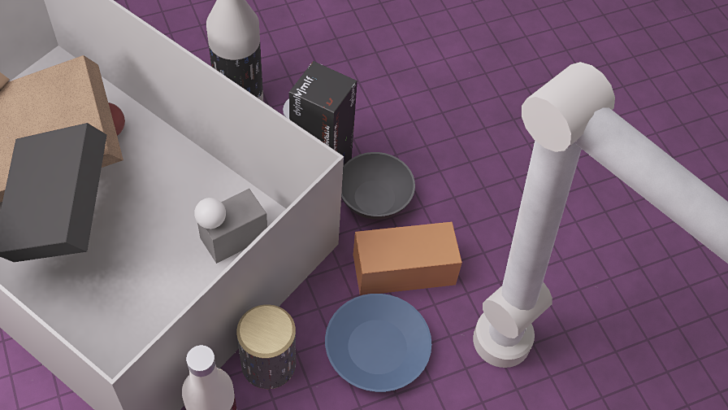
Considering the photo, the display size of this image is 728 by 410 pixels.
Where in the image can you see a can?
(266, 346)

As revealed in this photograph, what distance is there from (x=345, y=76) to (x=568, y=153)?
44.8cm

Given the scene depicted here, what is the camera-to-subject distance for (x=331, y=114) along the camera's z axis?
127.1cm

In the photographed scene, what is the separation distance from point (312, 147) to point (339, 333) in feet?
0.860

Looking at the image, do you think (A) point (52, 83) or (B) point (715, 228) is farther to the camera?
(A) point (52, 83)

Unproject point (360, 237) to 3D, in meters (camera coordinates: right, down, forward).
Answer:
(-0.005, 0.046, 1.317)

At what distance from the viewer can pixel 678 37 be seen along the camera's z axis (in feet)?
5.422

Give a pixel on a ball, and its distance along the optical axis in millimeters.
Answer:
(210, 213), 1276 millimeters

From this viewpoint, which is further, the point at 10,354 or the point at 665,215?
the point at 665,215

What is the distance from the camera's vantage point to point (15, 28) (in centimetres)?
145.8

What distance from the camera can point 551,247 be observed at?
3.557 ft

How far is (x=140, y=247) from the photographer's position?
136.3cm

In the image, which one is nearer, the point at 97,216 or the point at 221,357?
the point at 221,357

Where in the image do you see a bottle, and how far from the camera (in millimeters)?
[206,383], 1055 millimeters

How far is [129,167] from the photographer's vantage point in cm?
143.7

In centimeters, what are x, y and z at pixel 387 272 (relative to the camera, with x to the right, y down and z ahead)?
(3.3, 9.2, 129.5)

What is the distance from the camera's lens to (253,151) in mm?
1354

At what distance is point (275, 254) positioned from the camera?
1202 mm

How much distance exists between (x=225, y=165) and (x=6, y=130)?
319 mm

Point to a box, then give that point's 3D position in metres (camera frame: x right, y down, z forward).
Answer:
(406, 258), at (0.059, 0.074, 1.303)

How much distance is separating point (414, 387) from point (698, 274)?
1.527ft
